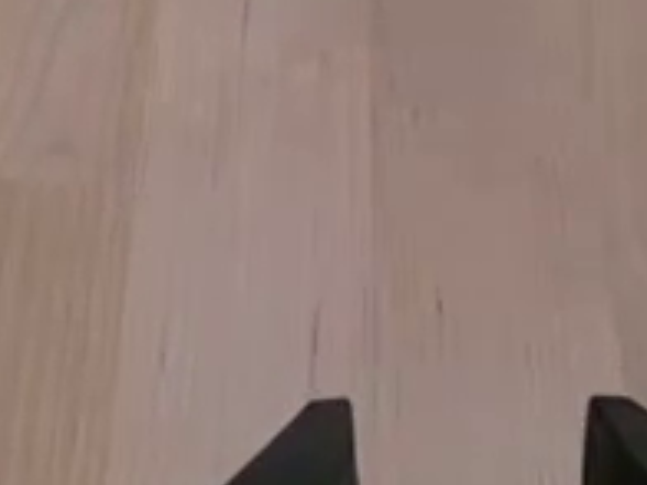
**Estimate, in the real 3D scene, the distance from pixel (212,242) to pixel (562,226).
(A) 54.0 centimeters
(B) 27.4 centimeters
(C) 7.0 centimeters
(D) 13.8 centimeters**
C

**What distance separates pixel (1,301) from the camera?
(A) 40.6 centimeters
(B) 10.2 centimeters
(C) 20.3 centimeters
(D) 81.2 centimeters**
C

**pixel (123,143) further than 10 centimeters from cam
(A) No
(B) Yes**
B

**Estimate depth: pixel (562,226).
(A) 12.6 centimeters
(B) 7.4 centimeters
(C) 21.6 centimeters**
C

**what depth is pixel (173,127) at
(A) 10.1 centimeters
(B) 22.6 centimeters
(C) 15.1 centimeters
(D) 33.7 centimeters**
B

**What is the true 3D distance from pixel (173,127) to pixel (483,136)?
(A) 9.2 centimeters
(B) 6.5 centimeters**
B

**Guess how far pixel (483,136) is from the lens.
(A) 22.8 centimeters
(B) 10.9 centimeters
(C) 5.3 centimeters
(D) 2.5 centimeters**
A

**distance from camera to pixel (222,120)?
(A) 13.3 centimeters
(B) 22.7 centimeters
(C) 66.4 centimeters
(D) 38.8 centimeters**
B

